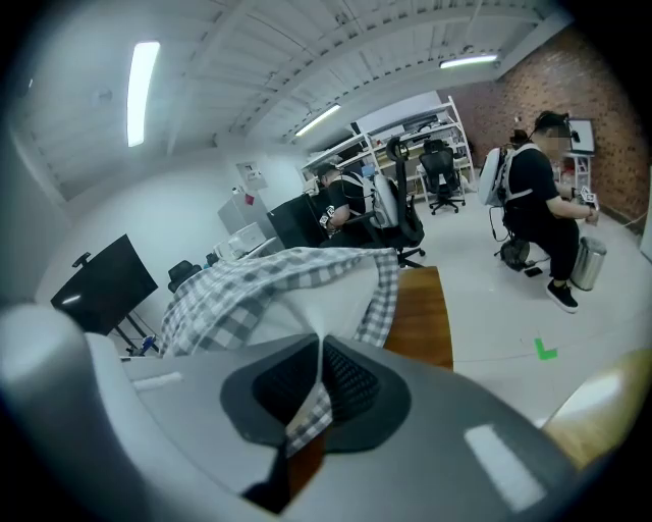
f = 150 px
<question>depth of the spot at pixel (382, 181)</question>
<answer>0.983 m</answer>
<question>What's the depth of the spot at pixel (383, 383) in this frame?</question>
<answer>0.062 m</answer>
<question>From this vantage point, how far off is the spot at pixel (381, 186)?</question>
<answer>0.984 m</answer>
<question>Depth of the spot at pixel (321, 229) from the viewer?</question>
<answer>1.900 m</answer>
